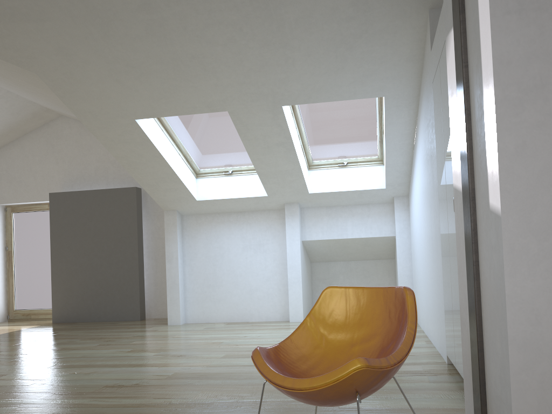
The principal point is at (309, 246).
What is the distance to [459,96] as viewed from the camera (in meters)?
1.76

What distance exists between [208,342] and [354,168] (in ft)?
9.93

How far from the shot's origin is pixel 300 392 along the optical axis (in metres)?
1.86

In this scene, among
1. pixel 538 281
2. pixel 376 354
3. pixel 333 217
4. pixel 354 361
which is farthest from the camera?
pixel 333 217

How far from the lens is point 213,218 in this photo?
7.26 metres

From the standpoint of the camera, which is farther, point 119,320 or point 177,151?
point 119,320

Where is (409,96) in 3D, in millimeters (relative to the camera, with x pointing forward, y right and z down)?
(4817, 1010, -1510)

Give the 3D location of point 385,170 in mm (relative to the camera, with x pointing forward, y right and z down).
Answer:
(6211, 987, -995)

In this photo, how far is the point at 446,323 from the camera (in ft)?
12.1

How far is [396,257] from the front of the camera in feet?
22.7

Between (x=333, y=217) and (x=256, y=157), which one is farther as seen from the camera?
(x=333, y=217)

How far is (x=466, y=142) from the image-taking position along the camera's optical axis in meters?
1.67

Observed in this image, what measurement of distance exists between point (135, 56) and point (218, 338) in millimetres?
3126

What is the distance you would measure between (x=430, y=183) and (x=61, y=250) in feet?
21.8

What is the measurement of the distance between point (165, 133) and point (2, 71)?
5.92 ft

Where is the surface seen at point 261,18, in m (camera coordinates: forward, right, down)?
(3.97, -0.39, -1.89)

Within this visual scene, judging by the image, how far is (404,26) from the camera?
402 cm

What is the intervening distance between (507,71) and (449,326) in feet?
8.29

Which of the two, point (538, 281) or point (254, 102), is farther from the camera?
point (254, 102)

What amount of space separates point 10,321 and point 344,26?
817cm

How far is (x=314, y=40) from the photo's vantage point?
4176 mm

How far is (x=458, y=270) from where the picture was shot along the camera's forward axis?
2084 millimetres

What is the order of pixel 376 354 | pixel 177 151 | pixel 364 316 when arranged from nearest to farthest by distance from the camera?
pixel 376 354 → pixel 364 316 → pixel 177 151
